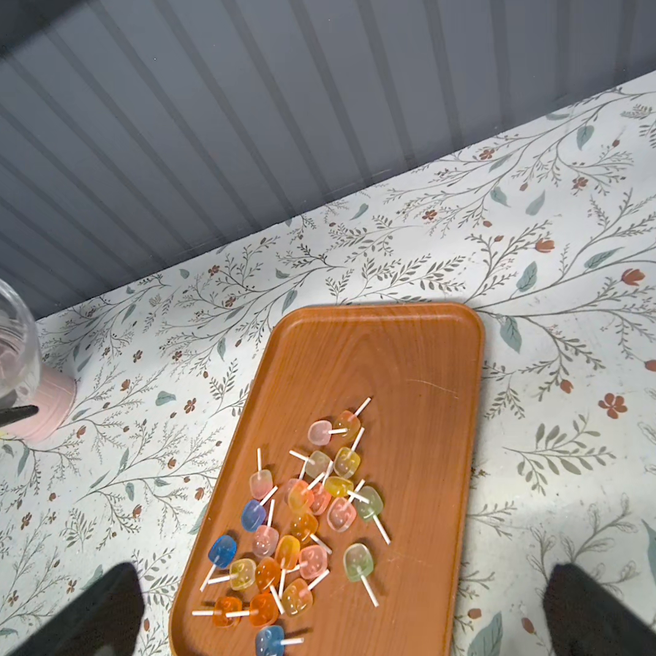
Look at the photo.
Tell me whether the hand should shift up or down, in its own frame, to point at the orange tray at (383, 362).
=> down
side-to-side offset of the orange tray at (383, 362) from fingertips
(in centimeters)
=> right: 2.8
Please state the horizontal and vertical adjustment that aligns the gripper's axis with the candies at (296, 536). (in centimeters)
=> left: 4.5, down: 18.0
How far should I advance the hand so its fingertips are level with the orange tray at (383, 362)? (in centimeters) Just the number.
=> 27.3
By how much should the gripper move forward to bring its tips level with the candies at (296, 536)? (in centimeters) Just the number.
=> 17.1
